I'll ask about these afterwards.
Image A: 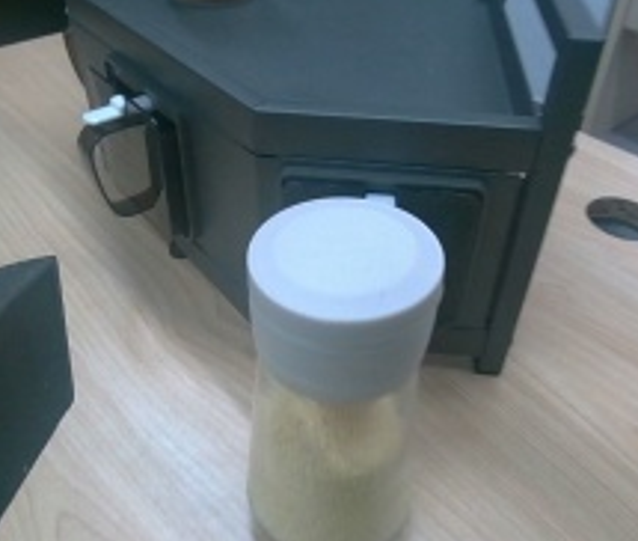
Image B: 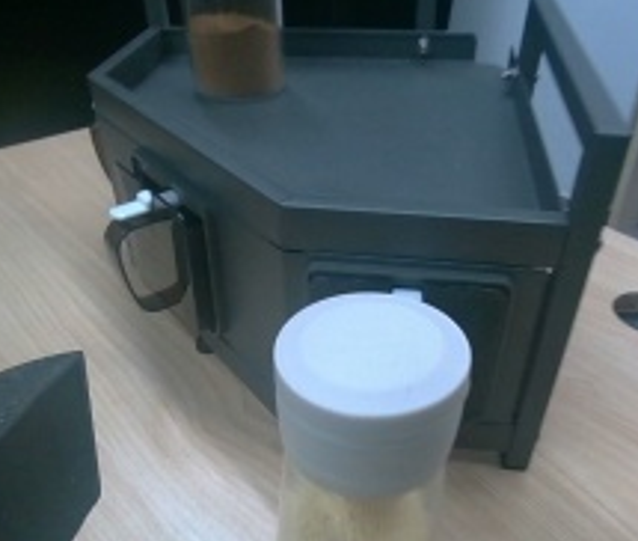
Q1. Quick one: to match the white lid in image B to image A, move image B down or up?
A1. up

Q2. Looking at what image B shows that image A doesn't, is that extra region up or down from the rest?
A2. up

